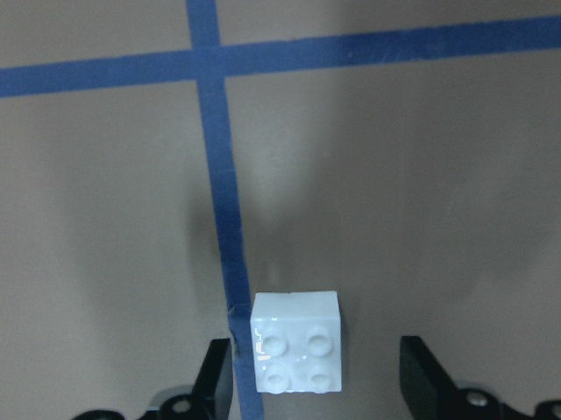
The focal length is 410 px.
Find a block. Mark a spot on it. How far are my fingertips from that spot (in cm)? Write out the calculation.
Where the fingertips would meet: at (314, 357), depth: about 16.0 cm
Block: at (294, 325), depth: about 14.9 cm
Ahead = object depth - fingertip depth = 14.9 - 16.0 = -1.1 cm
Right of the fingertips: about -0.8 cm
Down from the fingertips: about -1.6 cm
Straight-line distance = sqrt(ahead^2 + right^2 + down^2) = sqrt((-1.1)^2 + (-0.8)^2 + (-1.6)^2) = 2.1 cm
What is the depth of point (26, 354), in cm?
18.5
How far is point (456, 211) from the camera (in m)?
0.149
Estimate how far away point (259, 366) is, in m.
0.154
